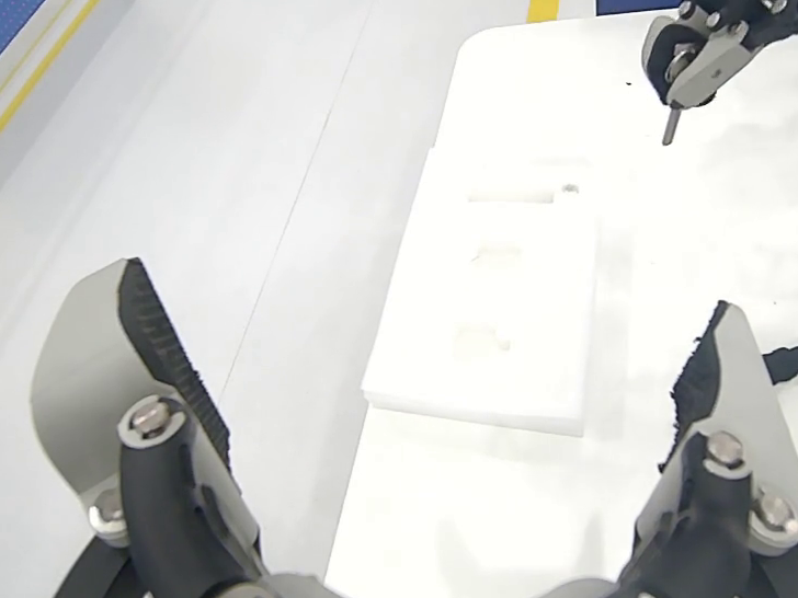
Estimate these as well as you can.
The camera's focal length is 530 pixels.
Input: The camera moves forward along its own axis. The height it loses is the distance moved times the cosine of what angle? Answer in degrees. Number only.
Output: 35
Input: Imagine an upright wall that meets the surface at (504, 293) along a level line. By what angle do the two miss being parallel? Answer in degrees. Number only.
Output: 88
